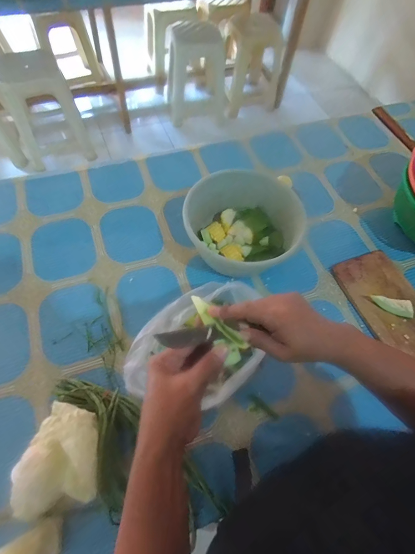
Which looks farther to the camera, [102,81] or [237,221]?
[102,81]

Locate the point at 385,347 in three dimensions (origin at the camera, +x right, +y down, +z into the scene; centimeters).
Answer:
(19.9, 7.9, 32.7)

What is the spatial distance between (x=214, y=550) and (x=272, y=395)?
238 millimetres

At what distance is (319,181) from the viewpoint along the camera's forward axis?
0.807 m

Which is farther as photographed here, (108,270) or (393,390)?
(108,270)

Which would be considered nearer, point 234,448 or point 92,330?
point 234,448

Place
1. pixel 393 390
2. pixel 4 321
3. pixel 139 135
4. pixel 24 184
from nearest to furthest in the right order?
pixel 393 390
pixel 4 321
pixel 24 184
pixel 139 135

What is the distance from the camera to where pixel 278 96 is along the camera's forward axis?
210.2 cm

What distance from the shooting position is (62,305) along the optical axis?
0.596 metres

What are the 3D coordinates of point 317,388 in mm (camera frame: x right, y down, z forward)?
(199, 201, 527)

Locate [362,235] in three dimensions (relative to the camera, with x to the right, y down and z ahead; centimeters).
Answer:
(38.5, -10.2, 72.7)

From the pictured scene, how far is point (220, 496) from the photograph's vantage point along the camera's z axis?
0.453 metres

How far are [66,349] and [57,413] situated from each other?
0.130 meters

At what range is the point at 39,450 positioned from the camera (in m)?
0.414

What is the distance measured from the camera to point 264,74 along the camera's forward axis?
212.0 centimetres

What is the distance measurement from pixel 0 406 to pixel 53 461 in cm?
18.6

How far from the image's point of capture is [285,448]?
497mm

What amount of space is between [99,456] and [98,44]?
2.551m

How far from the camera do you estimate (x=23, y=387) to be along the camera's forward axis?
0.516m

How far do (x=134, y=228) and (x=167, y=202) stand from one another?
0.375 feet

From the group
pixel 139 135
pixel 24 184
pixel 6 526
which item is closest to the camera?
pixel 6 526

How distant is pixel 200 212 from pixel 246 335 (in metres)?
0.431

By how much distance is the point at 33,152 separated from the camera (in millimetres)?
1710
